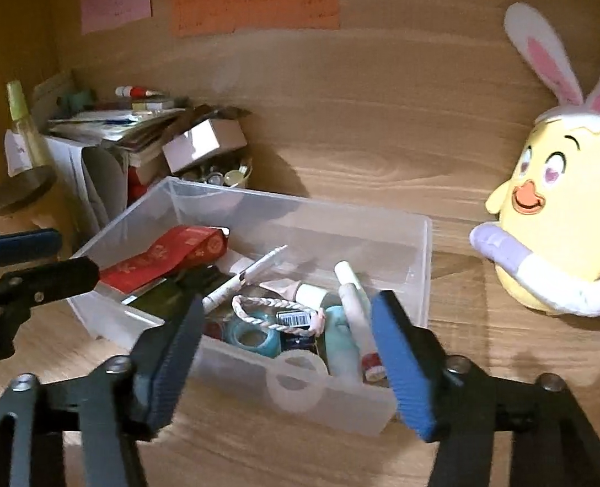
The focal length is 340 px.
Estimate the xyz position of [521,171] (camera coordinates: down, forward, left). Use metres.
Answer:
(-0.059, 0.249, -0.196)

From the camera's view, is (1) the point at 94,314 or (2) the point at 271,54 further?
(2) the point at 271,54

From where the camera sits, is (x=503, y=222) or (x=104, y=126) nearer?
(x=503, y=222)

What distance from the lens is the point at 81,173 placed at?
0.294 metres

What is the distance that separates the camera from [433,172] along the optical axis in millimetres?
358

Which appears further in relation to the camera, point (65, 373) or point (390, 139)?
point (390, 139)

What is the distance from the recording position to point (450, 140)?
1.081ft

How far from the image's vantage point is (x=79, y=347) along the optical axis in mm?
250

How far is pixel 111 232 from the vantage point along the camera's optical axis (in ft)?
0.857

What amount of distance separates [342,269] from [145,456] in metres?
0.223

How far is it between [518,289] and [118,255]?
1.124 feet

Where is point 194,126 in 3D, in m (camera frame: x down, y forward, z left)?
(-0.125, 0.340, 0.113)

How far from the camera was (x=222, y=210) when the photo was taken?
32.7 centimetres

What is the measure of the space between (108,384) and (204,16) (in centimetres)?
39.5

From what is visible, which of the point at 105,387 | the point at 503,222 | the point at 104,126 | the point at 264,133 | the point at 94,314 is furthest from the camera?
the point at 264,133

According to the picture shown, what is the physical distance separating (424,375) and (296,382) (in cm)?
10.7

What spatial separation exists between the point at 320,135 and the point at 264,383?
0.280 m

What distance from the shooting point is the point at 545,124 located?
21.9 cm

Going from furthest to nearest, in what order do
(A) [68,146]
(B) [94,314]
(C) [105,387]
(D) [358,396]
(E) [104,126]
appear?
(E) [104,126] → (A) [68,146] → (B) [94,314] → (D) [358,396] → (C) [105,387]

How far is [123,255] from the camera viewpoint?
0.909ft

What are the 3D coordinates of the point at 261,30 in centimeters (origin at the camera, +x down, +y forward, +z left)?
(-23.0, 31.7, 4.0)

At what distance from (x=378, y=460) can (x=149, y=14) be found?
51.5 cm

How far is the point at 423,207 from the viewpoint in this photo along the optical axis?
385mm
